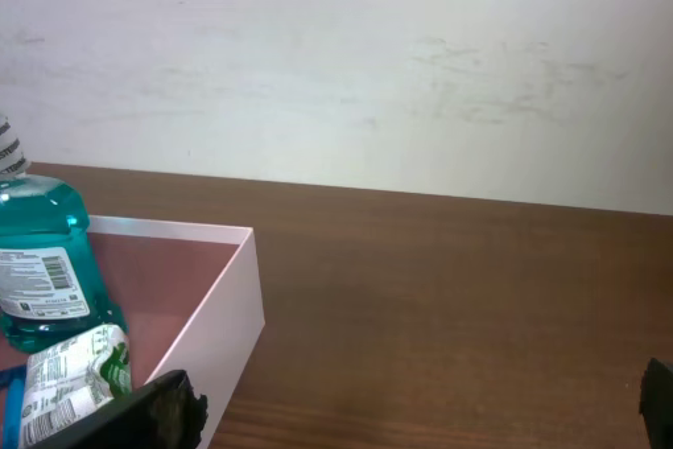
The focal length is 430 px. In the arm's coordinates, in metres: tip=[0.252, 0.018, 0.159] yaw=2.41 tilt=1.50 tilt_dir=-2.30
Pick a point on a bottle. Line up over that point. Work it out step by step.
Bottle: pixel (38, 262)
Going straight down, the gripper lands: below the image
Offset right in the image ≈ -0.226 m
Offset up in the image ≈ 0.159 m
Image right, in the arm's axes = (cos(yaw), sin(yaw)) = (cos(2.41), sin(2.41)) = (-0.744, 0.668)
Image up, in the arm's axes = (-sin(yaw), cos(yaw)) = (-0.668, -0.744)
Move = offset right × image right + offset up × image up = -0.226 × (-0.744, 0.668) + 0.159 × (-0.668, -0.744) = (0.062, -0.269) m
New position = tip + move = (0.252, 0.018) + (0.062, -0.269) = (0.314, -0.251) m
Distance to move = √(0.062² + (-0.269)²) = 0.276 m
Lined up to begin with (within 0.02 m)? 0.276 ≥ 0.02, so no
